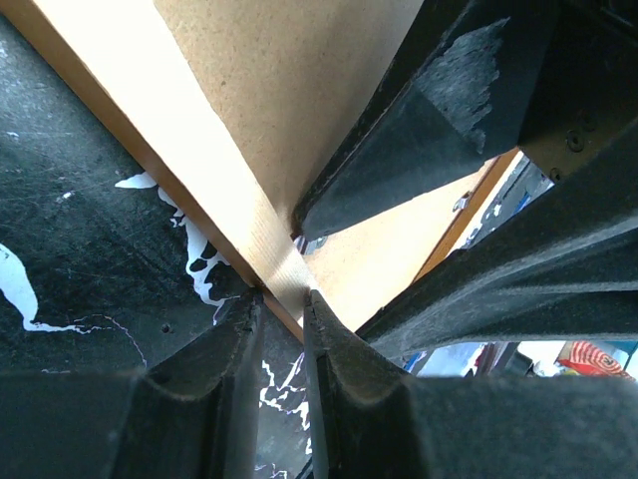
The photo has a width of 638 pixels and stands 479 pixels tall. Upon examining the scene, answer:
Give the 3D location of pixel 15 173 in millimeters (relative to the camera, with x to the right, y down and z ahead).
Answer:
(-57, -12, 76)

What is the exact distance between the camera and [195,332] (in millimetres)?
141

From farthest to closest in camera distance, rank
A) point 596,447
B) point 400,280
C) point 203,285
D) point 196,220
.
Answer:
point 400,280
point 203,285
point 196,220
point 596,447

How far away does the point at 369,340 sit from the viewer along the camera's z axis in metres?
0.105

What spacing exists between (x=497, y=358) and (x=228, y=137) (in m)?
1.127

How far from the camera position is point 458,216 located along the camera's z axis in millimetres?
286

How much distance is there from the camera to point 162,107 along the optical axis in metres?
0.073

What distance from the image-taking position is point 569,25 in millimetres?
112

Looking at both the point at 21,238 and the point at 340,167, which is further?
the point at 340,167

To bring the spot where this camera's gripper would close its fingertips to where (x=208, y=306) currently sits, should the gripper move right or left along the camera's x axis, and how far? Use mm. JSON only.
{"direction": "left", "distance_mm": 23}

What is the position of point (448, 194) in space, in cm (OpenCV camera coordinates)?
(7.2, -2.6, 24.9)

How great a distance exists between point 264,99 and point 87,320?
70 mm

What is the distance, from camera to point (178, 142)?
7.9 cm

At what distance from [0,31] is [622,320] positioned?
146 mm

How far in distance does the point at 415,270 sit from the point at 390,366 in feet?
0.609

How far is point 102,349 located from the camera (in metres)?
0.112

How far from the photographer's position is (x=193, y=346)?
0.089 meters

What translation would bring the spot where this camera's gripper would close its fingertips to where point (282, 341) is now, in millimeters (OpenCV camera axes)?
(-3, 27, 44)

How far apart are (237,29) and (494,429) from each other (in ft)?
0.284

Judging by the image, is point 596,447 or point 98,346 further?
point 98,346

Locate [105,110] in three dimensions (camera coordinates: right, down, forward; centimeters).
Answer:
(-3.8, -2.3, 7.5)

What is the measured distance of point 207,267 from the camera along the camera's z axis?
131 millimetres

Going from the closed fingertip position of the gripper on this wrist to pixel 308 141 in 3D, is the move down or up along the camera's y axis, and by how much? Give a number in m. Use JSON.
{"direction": "up", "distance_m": 0.048}

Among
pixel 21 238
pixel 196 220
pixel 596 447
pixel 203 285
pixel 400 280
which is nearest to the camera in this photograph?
pixel 596 447

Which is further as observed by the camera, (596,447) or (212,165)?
(212,165)

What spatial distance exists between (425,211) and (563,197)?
15.0cm

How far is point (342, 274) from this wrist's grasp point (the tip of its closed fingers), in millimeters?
42
